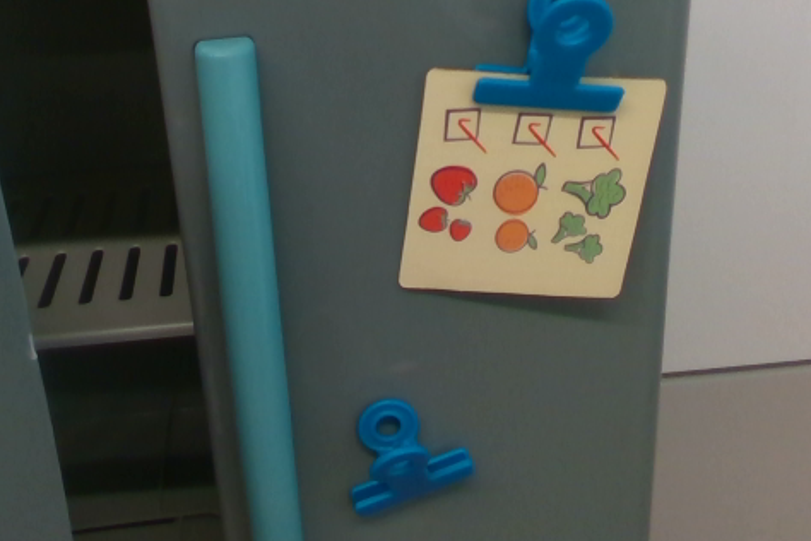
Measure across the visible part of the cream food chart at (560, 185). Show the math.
Actual size ≈ 7.7 cm
Opposite edges: (412, 178), (643, 189)
Apparent size = sqrt((643 - 412)^2 + (189 - 178)^2) = 231 px
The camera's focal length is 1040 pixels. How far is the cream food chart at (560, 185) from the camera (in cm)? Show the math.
Distance = focal length * actual size / apparent size = 1040 * 7.7 / 231 = 34.7 cm
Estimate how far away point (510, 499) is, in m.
0.412
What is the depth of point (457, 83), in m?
0.341
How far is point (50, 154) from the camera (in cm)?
62.4
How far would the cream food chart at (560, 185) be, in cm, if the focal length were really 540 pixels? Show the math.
Distance = focal length * actual size / apparent size = 540 * 7.7 / 231 = 18.0 cm
